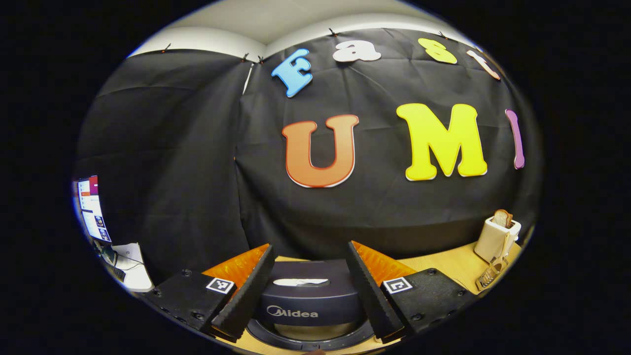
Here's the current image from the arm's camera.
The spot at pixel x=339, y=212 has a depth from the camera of five hundred twenty-three millimetres.
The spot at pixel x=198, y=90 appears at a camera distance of five hundred twenty millimetres.
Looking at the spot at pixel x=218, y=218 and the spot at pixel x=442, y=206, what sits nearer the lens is the spot at pixel x=442, y=206.
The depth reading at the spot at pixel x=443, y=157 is three hundred sixty-seven millimetres.
